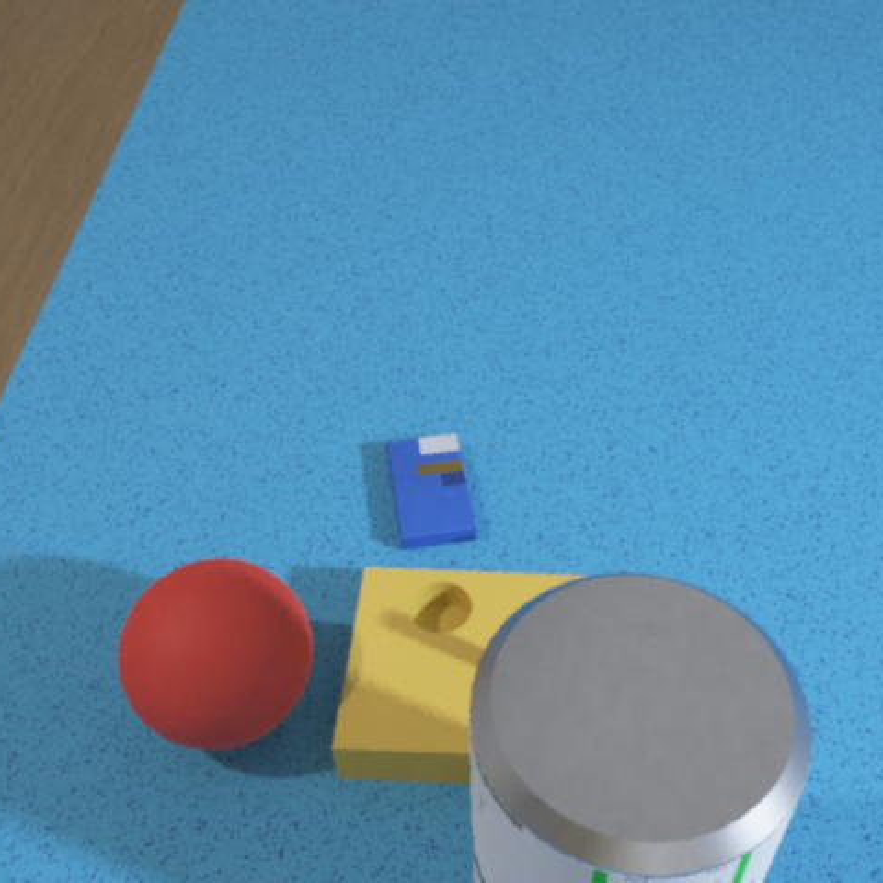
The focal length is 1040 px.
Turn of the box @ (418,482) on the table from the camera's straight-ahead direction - 6 degrees
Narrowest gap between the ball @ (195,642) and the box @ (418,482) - 2.1 in
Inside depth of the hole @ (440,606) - 0.5 in
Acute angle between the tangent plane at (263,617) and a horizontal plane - 39 degrees
